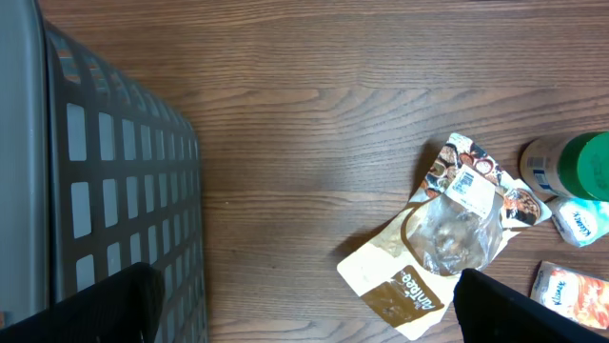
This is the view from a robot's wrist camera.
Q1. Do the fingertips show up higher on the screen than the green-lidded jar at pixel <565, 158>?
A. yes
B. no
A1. B. no

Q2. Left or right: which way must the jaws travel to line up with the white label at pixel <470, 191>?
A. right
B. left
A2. A. right

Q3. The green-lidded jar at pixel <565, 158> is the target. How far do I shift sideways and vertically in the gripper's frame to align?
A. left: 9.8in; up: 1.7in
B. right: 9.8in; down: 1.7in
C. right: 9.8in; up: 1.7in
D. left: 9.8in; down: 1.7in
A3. B. right: 9.8in; down: 1.7in

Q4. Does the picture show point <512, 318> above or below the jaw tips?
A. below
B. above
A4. A. below

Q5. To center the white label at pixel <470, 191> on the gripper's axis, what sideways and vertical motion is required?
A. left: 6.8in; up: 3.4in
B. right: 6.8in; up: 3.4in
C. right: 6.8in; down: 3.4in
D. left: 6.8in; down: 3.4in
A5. C. right: 6.8in; down: 3.4in

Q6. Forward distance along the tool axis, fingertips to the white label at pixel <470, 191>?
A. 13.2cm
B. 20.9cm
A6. B. 20.9cm

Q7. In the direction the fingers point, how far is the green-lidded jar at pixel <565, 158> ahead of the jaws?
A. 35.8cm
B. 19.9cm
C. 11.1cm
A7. B. 19.9cm

